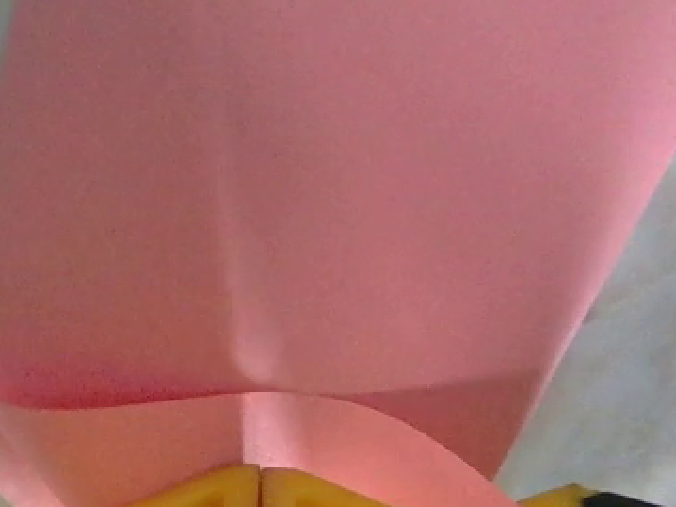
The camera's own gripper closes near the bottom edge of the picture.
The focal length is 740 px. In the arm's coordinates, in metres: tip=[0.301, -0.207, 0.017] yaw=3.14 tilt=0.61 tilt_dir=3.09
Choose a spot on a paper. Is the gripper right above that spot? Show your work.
Paper: pixel (381, 57)
Where the gripper would land: (246, 486)
Offset right in the image ≈ 0.017 m
Offset up in the image ≈ 0.053 m
Image right, in the arm's axes = (cos(yaw), sin(yaw)) = (cos(3.14), sin(3.14)) = (-1.000, 0.002)
Image up, in the arm's axes = (-sin(yaw), cos(yaw)) = (-0.002, -1.000)
Move = offset right × image right + offset up × image up = 0.017 × (-1.000, 0.002) + 0.053 × (-0.002, -1.000) = (-0.017, -0.053) m
New position = tip + move = (0.301, -0.207) + (-0.017, -0.053) = (0.284, -0.260) m
Distance to move = √((-0.017)² + (-0.053)²) = 0.056 m
Lined up (within 0.02 m)? 0.056 ≥ 0.02, so no
